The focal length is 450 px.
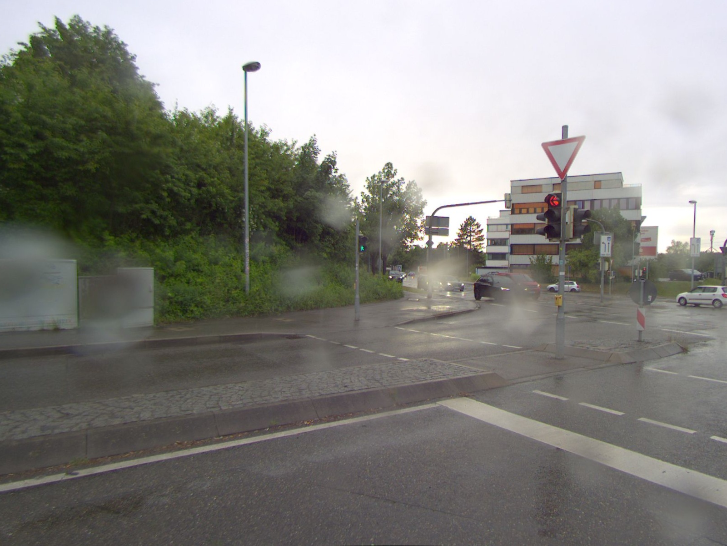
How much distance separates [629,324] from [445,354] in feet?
15.6

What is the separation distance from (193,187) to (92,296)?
693cm

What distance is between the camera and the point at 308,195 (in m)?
21.8

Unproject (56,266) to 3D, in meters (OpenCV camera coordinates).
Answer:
(-7.01, -0.14, 10.78)

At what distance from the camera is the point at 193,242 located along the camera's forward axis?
663 inches

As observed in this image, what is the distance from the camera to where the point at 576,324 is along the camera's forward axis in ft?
34.0

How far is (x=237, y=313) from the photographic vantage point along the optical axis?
580 inches

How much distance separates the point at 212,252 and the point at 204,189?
2520 millimetres

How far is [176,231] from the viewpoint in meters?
16.6

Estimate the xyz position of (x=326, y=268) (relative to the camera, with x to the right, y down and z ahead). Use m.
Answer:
(-1.99, -0.24, 24.43)

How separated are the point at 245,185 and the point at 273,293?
5.22m

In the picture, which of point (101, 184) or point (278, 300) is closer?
point (101, 184)

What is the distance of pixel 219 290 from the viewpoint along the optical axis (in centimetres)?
1444

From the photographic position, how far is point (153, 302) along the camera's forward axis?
12628 millimetres

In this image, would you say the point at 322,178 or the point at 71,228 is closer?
the point at 71,228

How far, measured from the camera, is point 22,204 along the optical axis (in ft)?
43.5

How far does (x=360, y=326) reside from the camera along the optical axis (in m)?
13.1

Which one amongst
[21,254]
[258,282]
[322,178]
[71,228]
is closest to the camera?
[21,254]

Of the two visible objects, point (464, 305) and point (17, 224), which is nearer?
point (17, 224)

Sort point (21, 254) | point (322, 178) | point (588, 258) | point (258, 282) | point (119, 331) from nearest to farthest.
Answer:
point (119, 331) → point (21, 254) → point (258, 282) → point (322, 178) → point (588, 258)

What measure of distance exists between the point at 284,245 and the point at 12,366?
12.4 m

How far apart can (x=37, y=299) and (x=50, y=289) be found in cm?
31

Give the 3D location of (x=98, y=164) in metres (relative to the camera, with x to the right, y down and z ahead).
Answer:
(-7.66, -3.03, 13.58)
